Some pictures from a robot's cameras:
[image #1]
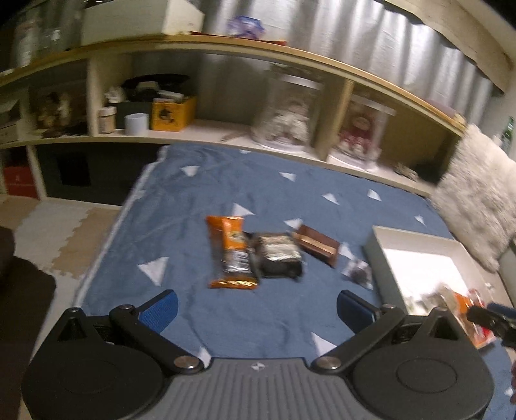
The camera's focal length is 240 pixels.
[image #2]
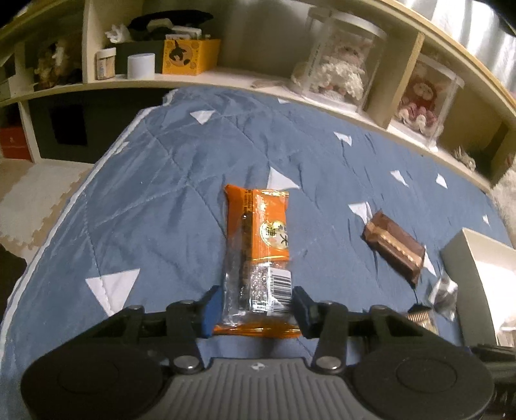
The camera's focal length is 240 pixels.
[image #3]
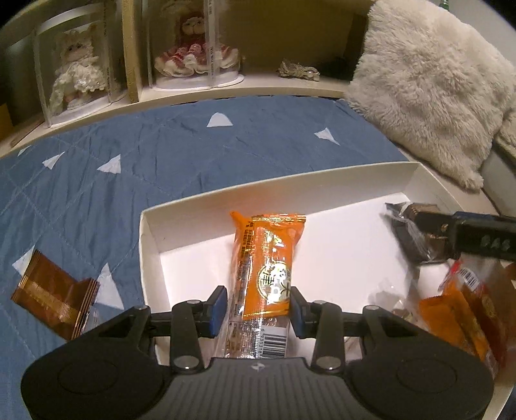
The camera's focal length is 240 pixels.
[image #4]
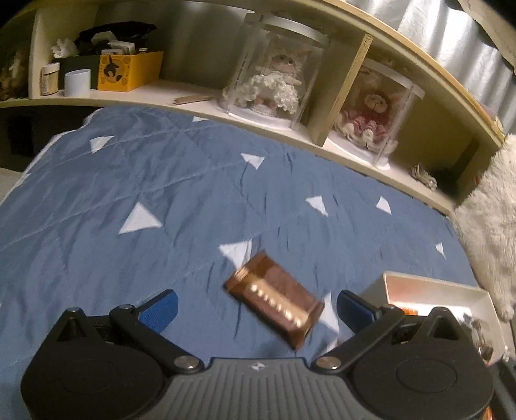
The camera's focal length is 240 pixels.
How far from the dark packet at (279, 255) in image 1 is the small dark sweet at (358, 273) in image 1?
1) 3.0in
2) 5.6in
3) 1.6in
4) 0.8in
2) 5.6in
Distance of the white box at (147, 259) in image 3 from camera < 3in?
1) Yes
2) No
2) No
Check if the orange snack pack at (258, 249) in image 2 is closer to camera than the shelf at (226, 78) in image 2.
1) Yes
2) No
1) Yes
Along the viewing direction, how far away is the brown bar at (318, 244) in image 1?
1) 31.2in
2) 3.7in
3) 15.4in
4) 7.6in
3) 15.4in
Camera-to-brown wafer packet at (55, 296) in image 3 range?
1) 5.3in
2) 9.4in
1) 5.3in
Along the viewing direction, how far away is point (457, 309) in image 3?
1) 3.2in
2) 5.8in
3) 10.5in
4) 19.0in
2) 5.8in
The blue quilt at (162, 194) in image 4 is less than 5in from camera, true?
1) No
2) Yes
1) No
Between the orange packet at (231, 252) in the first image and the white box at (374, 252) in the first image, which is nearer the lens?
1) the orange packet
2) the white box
1) the orange packet
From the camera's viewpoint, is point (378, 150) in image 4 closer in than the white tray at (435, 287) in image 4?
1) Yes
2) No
2) No
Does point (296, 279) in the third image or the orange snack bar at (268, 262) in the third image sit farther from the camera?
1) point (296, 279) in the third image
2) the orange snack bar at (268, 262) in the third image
1) point (296, 279) in the third image
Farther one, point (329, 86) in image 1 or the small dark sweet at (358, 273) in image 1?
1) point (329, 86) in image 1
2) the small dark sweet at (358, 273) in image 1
1) point (329, 86) in image 1
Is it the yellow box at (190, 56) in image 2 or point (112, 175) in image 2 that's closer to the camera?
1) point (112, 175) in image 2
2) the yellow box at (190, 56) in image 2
1) point (112, 175) in image 2
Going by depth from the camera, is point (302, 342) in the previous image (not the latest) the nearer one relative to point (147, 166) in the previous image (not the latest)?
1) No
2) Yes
2) Yes
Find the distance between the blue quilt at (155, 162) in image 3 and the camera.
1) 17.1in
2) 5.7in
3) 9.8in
3) 9.8in
